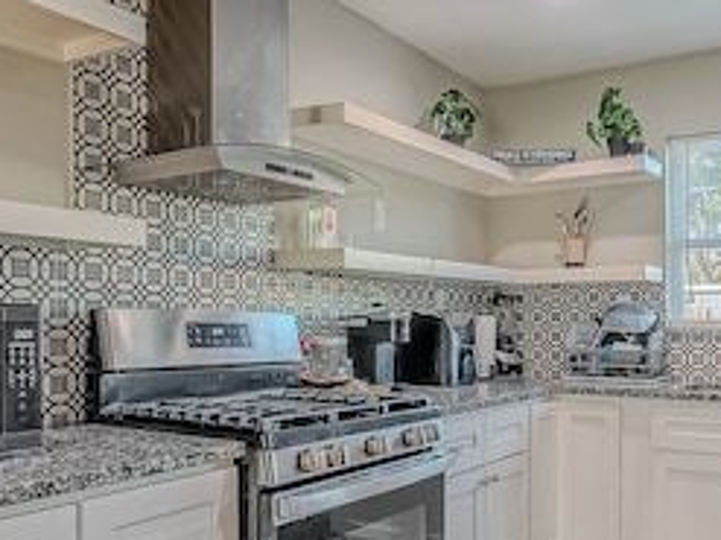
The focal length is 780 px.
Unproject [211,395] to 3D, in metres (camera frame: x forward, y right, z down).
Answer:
(2.34, -0.44, 0.39)

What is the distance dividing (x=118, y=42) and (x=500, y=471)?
1.88 meters

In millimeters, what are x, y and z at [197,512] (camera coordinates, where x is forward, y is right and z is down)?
(1646, -345, 523)

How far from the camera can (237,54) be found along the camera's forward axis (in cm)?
235

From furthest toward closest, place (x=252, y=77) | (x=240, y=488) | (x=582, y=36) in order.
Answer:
(x=582, y=36) → (x=252, y=77) → (x=240, y=488)

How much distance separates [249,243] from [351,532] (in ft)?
3.62

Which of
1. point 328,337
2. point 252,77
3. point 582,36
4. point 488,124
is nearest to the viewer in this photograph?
point 252,77

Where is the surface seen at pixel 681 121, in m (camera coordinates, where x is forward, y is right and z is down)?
(3.64, 1.49, -0.67)

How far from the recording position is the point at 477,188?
3.90m

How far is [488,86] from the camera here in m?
4.20

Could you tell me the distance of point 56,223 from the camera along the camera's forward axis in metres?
1.79

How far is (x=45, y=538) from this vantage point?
1.37 meters

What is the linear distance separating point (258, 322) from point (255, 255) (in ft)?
0.82

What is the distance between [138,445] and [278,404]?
48 centimetres

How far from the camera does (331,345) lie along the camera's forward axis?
9.65 ft

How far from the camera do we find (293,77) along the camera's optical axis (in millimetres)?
2938

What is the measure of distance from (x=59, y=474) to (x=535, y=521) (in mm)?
2150

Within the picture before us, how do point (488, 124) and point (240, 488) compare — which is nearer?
point (240, 488)

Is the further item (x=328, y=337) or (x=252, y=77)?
(x=328, y=337)

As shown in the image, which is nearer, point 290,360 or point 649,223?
point 290,360

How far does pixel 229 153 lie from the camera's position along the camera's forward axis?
2010 mm

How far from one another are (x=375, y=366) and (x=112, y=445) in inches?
58.1

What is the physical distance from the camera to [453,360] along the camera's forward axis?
3.21 metres
